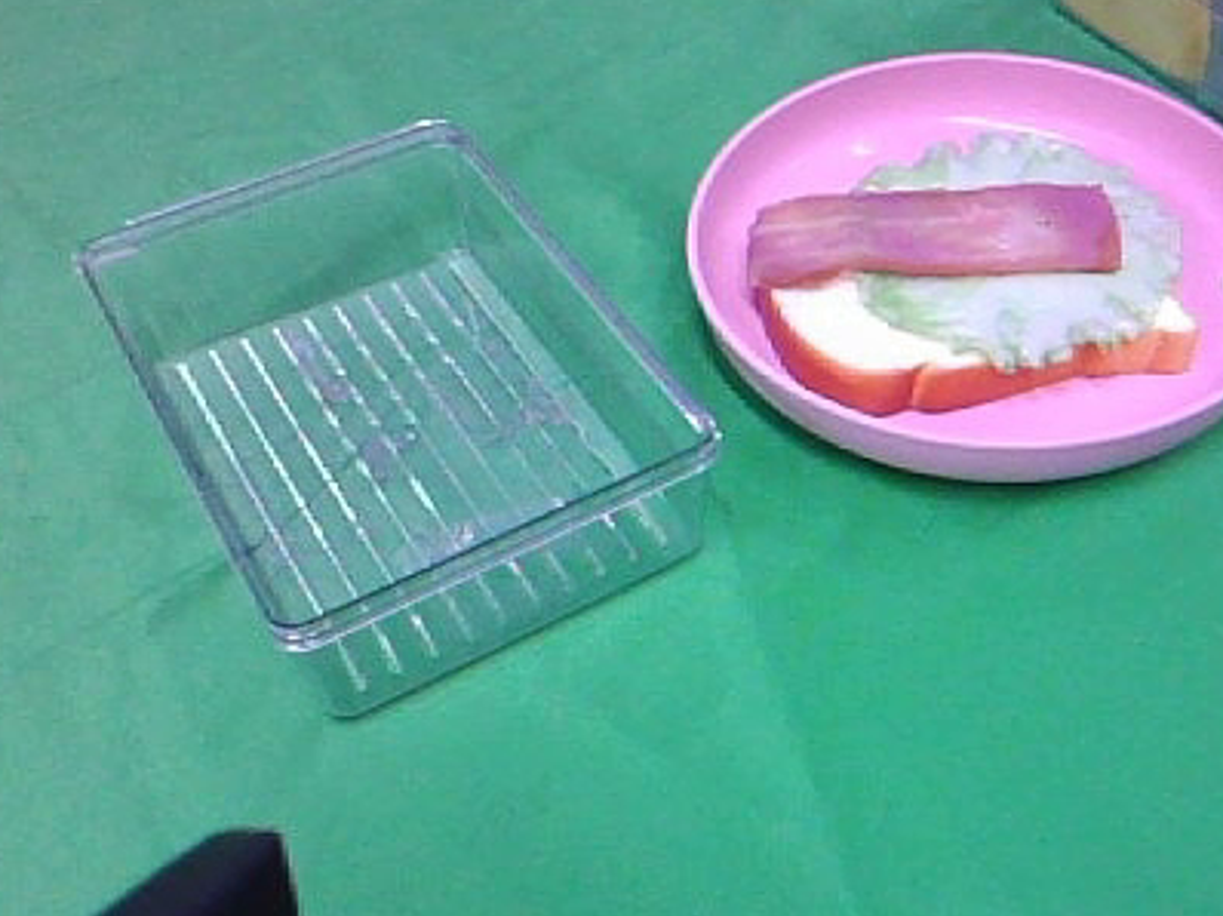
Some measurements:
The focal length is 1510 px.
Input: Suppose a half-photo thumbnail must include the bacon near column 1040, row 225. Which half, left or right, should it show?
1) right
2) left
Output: 1)
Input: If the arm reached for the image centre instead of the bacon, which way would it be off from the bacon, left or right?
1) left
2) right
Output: 1)
